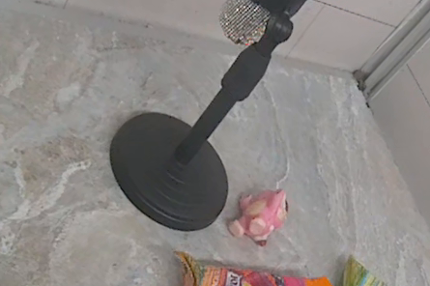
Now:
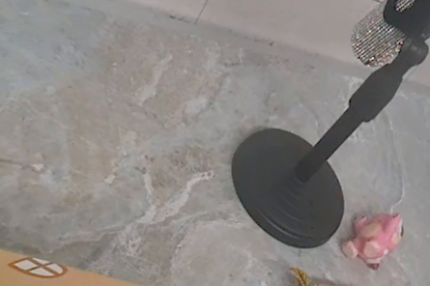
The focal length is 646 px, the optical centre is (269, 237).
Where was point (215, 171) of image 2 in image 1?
[91, 160]
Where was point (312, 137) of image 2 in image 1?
[191, 119]
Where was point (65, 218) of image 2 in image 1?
out of view
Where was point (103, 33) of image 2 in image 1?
out of view
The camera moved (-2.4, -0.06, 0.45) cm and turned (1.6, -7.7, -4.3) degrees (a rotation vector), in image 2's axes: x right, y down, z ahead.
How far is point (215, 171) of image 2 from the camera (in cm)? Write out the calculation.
In image 1: (91, 160)
Lens distortion: small, but non-square pixels can throw off triangulation
Depth by eye ~ 56.2 cm
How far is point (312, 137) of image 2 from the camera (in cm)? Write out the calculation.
In image 1: (191, 119)
Lens distortion: small, but non-square pixels can throw off triangulation
Depth by eye ~ 65.5 cm
